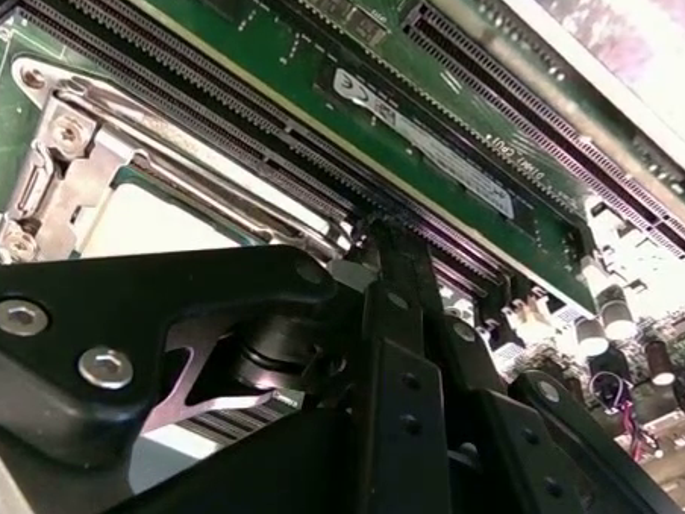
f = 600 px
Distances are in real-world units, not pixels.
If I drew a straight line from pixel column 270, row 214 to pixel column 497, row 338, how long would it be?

I get 6.9 cm.

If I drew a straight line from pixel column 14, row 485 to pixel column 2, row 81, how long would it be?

I get 11.2 cm.

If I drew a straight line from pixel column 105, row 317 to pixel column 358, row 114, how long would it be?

I get 6.0 cm.

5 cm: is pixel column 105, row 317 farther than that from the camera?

yes

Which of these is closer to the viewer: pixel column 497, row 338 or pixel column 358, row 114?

Closer: pixel column 358, row 114

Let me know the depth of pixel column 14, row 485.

Maybe 6.7 cm.

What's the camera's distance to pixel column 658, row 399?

Depth: 18.2 cm.

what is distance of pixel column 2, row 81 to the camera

Maybe 14.5 cm.

